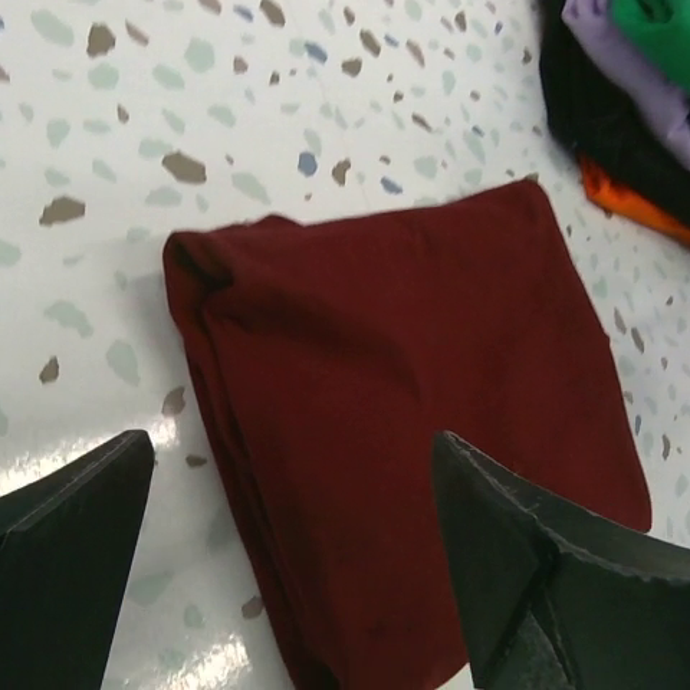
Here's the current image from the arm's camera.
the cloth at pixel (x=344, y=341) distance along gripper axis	0.081 metres
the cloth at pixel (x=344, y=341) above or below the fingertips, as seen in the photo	above
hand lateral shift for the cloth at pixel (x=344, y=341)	right by 0.019 metres
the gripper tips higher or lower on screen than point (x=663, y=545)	higher
